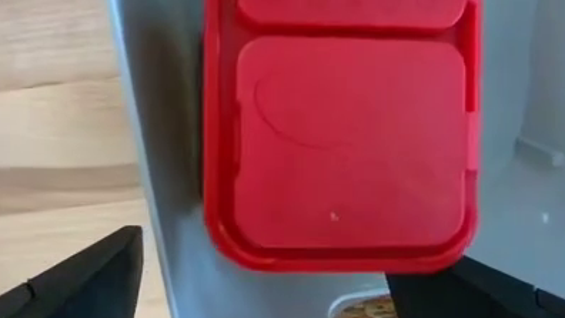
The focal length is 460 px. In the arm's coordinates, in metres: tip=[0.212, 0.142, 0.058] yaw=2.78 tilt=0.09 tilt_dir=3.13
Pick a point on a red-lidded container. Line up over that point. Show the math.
Red-lidded container: pixel (343, 91)
Where the gripper would land: (231, 161)
Gap right in the picture ≈ 0.008 m
Gap up in the picture ≈ 0.041 m
Picture right, in the arm's axes = (cos(yaw), sin(yaw)) = (cos(2.78), sin(2.78)) = (-0.935, 0.354)
Picture up, in the arm's axes = (-sin(yaw), cos(yaw)) = (-0.354, -0.935)
Move = gap right * picture right + gap up * picture up = 0.008 * (-0.935, 0.354) + 0.041 * (-0.354, -0.935) = (-0.022, -0.036) m
Goal = tip + move = (0.212, 0.142) + (-0.022, -0.036) = (0.190, 0.106) m
Distance to move = sqrt((-0.022)^2 + (-0.036)^2) = 0.042 m
Lined up to begin with (within 0.02 m)? 0.042 >= 0.02, so no
